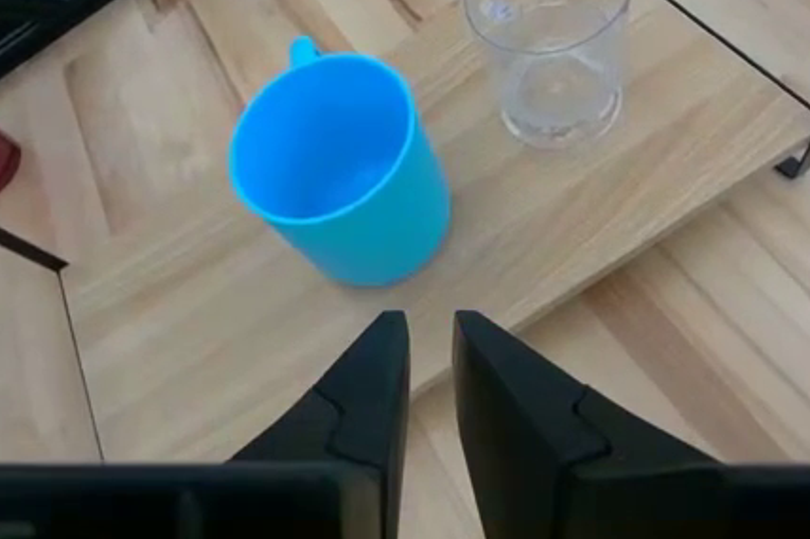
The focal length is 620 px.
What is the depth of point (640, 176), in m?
0.311
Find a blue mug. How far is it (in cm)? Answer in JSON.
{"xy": [335, 171], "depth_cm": 34.2}
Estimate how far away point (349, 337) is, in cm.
32.3
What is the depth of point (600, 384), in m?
0.315
